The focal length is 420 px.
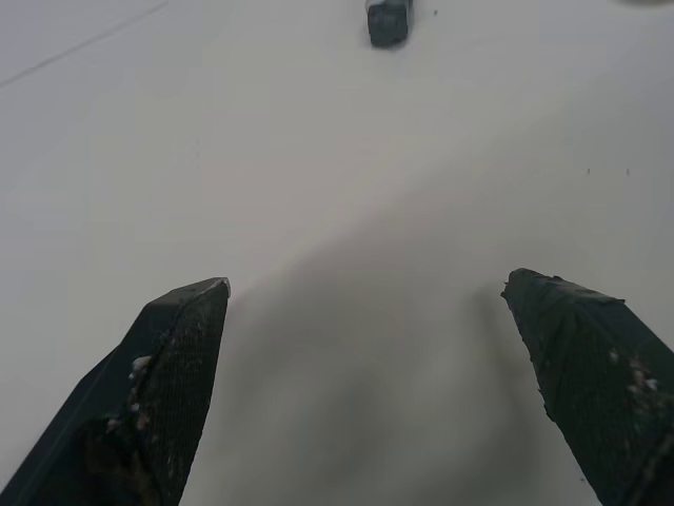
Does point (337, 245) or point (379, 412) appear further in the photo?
point (337, 245)

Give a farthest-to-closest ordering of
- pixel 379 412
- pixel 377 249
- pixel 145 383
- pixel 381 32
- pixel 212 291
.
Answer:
1. pixel 381 32
2. pixel 377 249
3. pixel 379 412
4. pixel 212 291
5. pixel 145 383

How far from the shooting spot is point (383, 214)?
5.43 inches

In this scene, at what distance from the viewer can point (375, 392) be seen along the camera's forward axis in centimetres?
11.2

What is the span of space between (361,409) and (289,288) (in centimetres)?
4.3

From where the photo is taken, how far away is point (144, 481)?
5.9 centimetres

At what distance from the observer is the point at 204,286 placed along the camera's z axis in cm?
9.1

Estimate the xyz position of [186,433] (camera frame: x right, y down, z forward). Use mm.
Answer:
(-26, 31, 71)

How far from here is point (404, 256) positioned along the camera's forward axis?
0.427 feet

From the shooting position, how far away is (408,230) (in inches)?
5.27

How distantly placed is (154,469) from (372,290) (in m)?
0.079

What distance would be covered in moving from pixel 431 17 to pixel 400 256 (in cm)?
11.7

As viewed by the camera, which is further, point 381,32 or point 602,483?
point 381,32

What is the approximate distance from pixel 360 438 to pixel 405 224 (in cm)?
6.6

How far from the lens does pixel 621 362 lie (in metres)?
0.063

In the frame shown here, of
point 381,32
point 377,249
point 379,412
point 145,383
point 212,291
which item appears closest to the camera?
point 145,383

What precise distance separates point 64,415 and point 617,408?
82 millimetres

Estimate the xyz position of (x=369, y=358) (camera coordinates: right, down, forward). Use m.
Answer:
(0.009, 0.029, 0.117)

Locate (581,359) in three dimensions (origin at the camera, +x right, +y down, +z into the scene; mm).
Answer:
(43, 18, 72)

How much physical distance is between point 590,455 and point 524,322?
0.029 meters

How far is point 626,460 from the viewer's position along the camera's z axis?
62mm

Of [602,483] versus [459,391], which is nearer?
[602,483]

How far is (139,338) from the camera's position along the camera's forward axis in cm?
6.6
